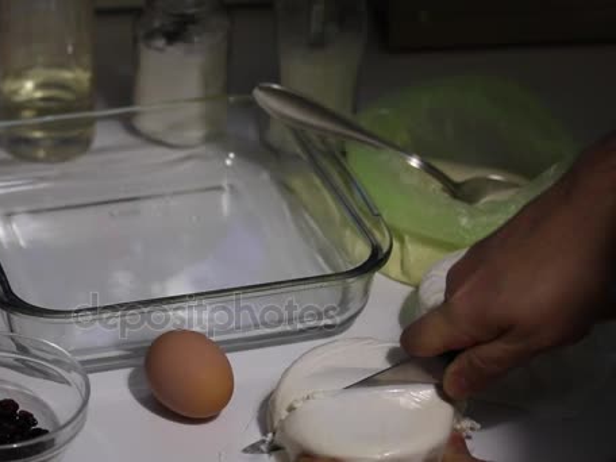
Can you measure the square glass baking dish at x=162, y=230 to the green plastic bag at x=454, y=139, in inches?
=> The distance is about 7.9in.
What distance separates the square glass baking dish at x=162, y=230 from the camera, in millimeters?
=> Approximately 1045mm.
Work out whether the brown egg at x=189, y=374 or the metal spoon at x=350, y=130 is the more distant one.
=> The metal spoon is the more distant one.
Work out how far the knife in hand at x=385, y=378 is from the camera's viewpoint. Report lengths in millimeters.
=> Looks like 858mm.
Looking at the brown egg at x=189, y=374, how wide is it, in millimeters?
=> roughly 41mm
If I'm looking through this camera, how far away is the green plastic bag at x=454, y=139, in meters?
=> 1.087m, roughly.
